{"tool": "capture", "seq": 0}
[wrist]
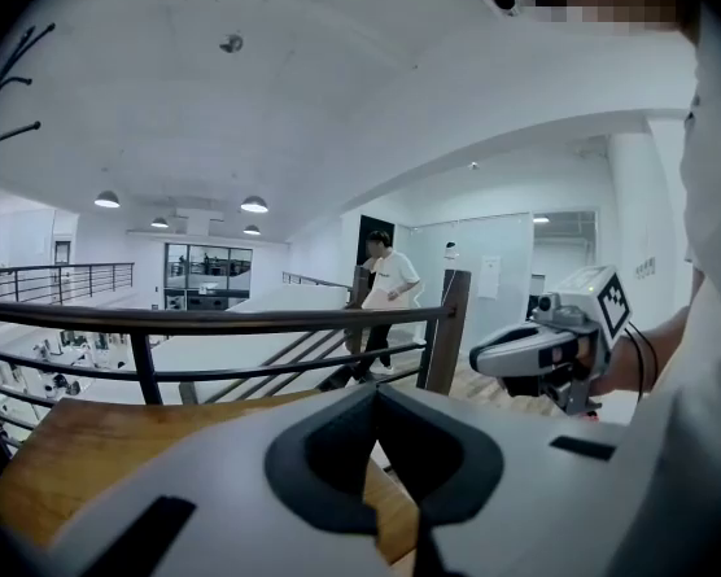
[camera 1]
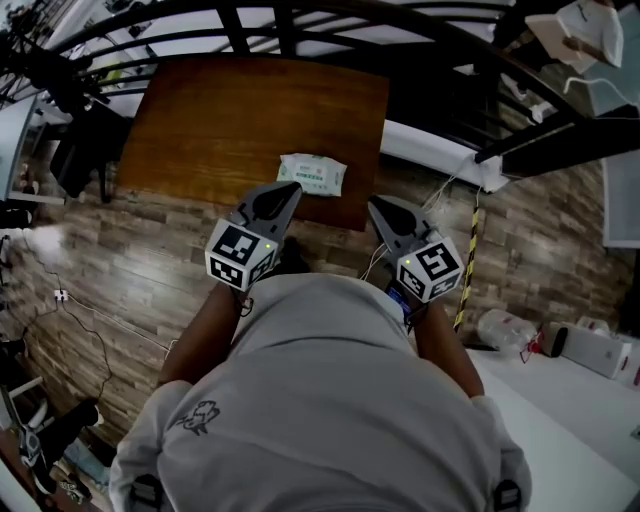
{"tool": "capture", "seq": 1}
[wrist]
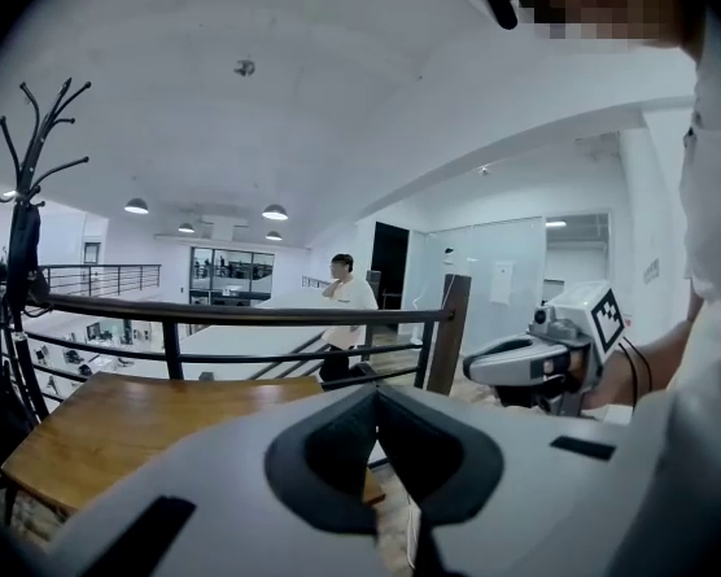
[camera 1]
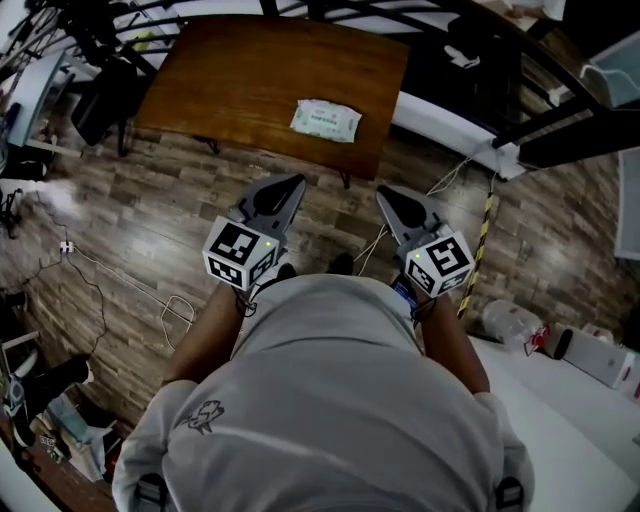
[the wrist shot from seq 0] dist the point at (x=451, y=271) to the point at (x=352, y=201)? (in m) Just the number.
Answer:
1.94
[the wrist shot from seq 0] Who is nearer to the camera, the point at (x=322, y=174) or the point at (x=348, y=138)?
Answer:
point at (x=348, y=138)
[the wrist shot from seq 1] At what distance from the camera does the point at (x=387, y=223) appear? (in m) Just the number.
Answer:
3.98
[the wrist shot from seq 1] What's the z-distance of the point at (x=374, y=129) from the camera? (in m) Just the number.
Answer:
2.52
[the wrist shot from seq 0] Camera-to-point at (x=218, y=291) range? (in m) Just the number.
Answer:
6.22
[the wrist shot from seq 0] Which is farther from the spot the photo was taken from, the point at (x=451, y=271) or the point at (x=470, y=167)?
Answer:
point at (x=470, y=167)
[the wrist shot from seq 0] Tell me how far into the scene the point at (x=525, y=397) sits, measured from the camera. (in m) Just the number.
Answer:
1.66
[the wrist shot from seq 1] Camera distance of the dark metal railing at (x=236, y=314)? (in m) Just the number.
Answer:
0.75
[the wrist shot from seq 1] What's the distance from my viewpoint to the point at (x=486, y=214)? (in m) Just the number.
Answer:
2.98
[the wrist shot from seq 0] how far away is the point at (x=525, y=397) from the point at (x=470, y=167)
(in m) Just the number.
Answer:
3.20
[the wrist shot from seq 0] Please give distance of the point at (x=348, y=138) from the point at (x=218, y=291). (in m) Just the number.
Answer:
6.53
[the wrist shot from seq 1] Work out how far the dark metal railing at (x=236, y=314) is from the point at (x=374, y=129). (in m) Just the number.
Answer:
3.20
